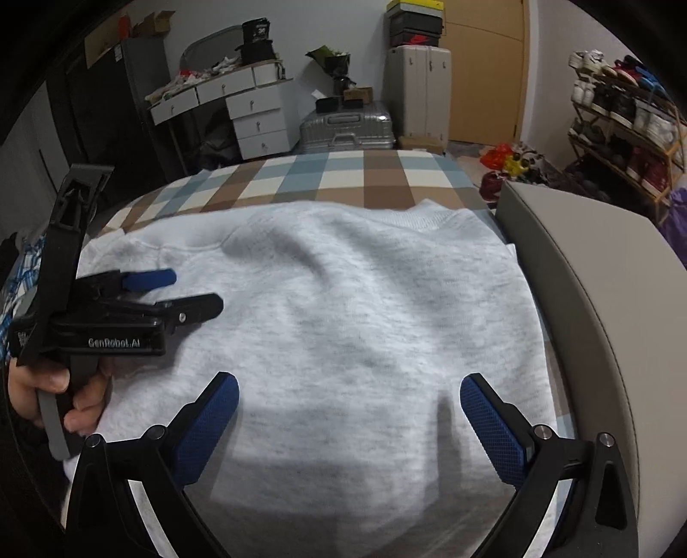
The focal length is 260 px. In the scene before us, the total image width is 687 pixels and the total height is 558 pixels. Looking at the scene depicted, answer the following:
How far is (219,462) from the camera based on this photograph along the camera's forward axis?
10.6 cm

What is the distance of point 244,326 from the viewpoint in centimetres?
15.9

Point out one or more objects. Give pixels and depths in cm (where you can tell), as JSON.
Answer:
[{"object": "suitcase", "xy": [348, 128], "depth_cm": 107.3}, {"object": "sweatshirt", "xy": [344, 326], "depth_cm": 15.1}, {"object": "padded panel", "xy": [601, 274]}]

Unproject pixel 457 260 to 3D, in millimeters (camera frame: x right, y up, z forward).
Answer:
(72, 24, 165)

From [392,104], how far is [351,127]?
1.623 ft

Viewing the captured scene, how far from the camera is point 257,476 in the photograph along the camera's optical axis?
10.4 cm

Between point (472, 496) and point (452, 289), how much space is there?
0.122 metres

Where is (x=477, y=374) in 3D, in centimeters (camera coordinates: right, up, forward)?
(5.4, -3.3, 10.0)

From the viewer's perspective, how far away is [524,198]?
21.4 cm

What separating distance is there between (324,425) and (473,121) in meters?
2.065

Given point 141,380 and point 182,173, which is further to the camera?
point 182,173

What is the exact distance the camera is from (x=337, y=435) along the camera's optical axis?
11.4cm

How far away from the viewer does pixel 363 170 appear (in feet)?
1.258

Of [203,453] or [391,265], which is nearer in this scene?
[203,453]

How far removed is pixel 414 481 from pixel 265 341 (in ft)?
0.371

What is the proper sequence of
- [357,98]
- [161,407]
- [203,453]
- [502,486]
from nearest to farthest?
[203,453] < [502,486] < [161,407] < [357,98]

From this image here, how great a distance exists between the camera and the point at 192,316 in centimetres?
15.5

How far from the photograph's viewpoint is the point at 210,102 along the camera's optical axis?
3.659 feet
